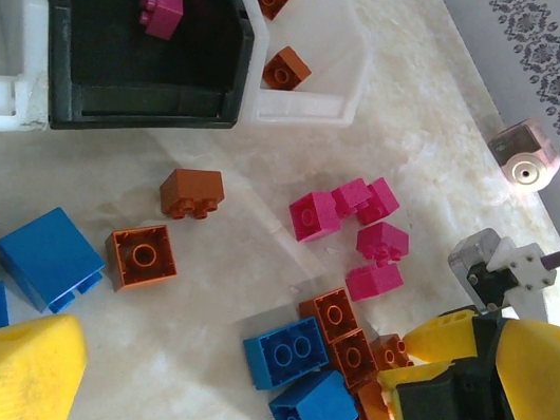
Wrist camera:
Measure the sideways offset of the black container at (127, 90) from the jaws. Give it in millimetres. No need to be exact.
Left: 97 mm
I need to line up with the pink brick at (162, 2). How far sideways? Give it in millimetres. No need to be exact.
Left: 94 mm
Quick one: depth of the blue brick at (288, 352)? Give it in millimetres. No need to be exact.
265 mm
Determine the lateral and vertical displacement of the end effector required to align it with the blue brick at (288, 352) in the end effector's frame. Give it in millimetres. No need to be exact.
Left: 1 mm, down: 139 mm
